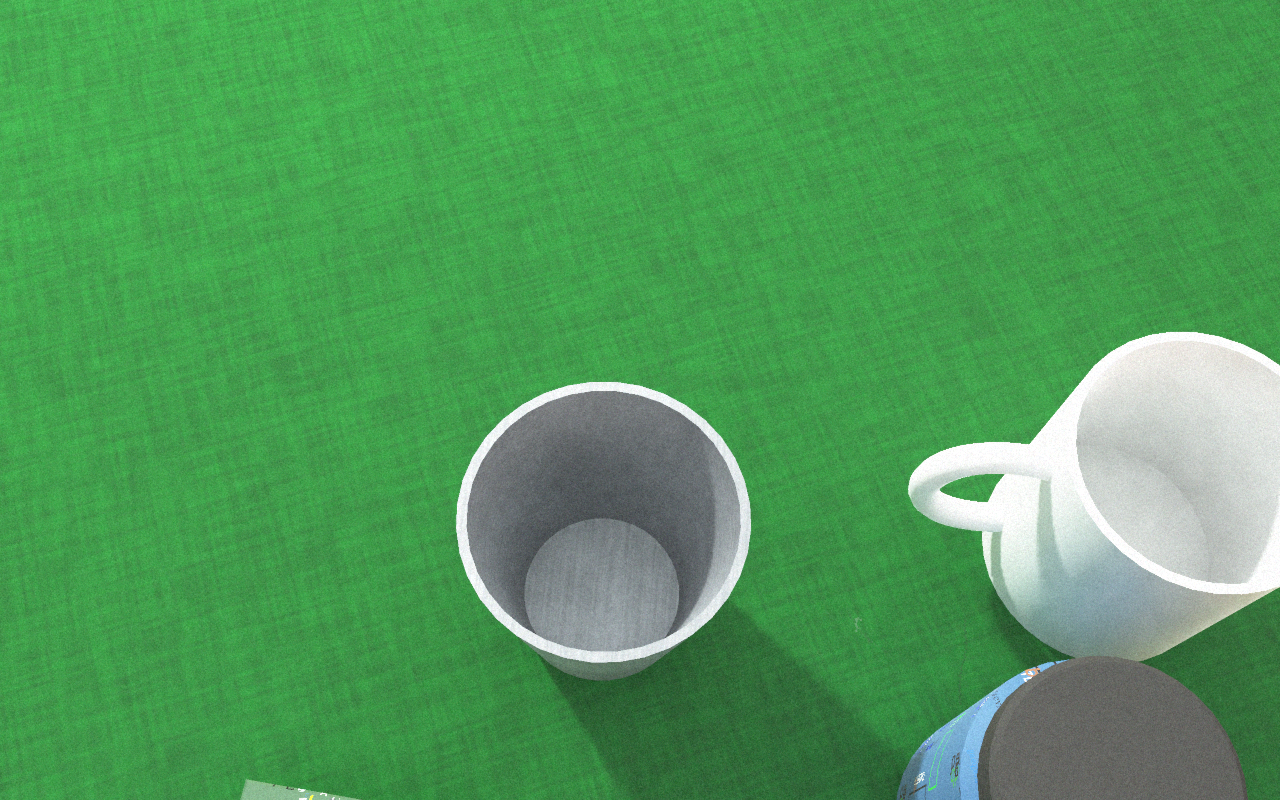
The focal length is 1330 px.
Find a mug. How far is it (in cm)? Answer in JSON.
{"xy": [1152, 482], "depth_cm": 48.4}
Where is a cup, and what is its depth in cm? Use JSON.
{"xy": [603, 526], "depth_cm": 47.0}
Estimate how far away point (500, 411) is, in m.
0.491
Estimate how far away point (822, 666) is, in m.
0.457
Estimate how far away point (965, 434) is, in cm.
49.3
